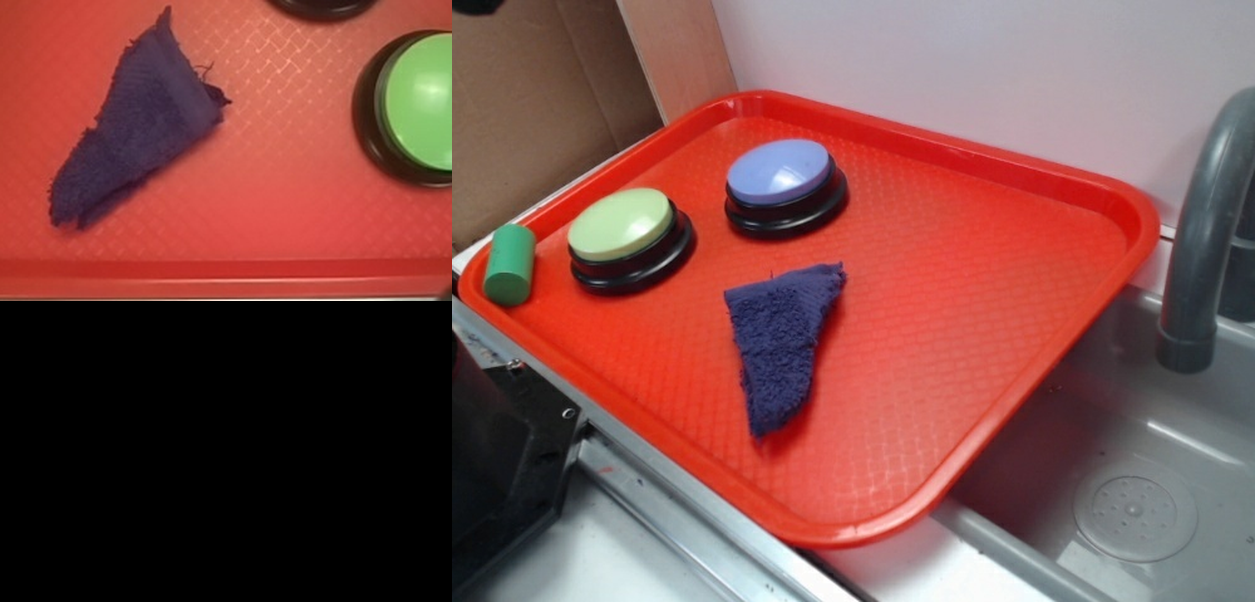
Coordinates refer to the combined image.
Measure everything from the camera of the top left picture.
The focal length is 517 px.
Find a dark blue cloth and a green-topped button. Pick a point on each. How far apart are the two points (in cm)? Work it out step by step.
Dark blue cloth: at (134, 123), depth ≈ 28.5 cm
Green-topped button: at (442, 105), depth ≈ 26.0 cm
Gap in the image plane ≈ 16.1 cm
Depth gap = 28.5 - 26.0 = 2.5 cm
Straight-line distance = √(gap in the image plane² + depth gap²) = √(16.1² + 2.5²) = 16.3 cm
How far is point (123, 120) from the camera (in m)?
0.286
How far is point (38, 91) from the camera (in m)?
0.293
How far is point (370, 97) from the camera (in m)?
0.276
